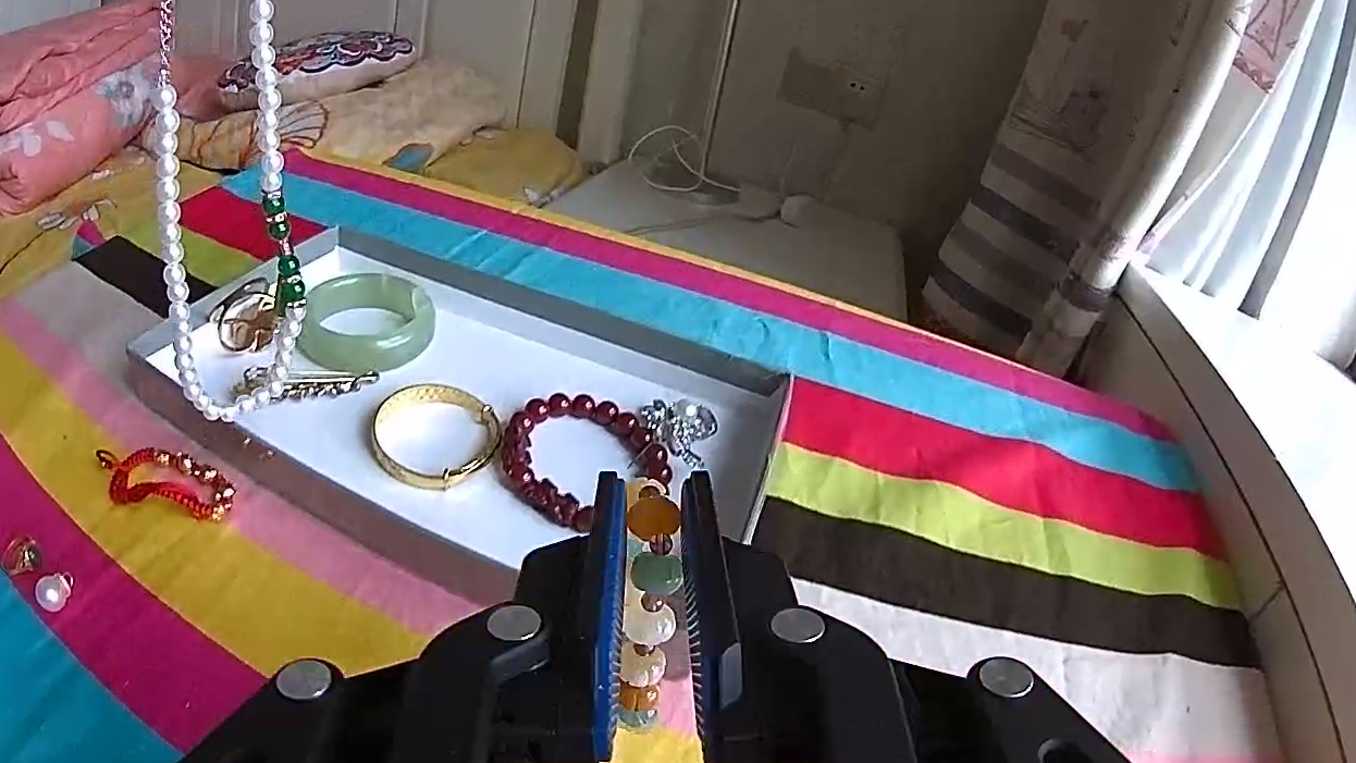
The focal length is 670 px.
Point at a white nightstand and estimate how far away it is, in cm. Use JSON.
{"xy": [846, 257], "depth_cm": 95.5}
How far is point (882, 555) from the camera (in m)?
0.275
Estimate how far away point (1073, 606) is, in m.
0.257
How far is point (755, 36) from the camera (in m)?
1.058
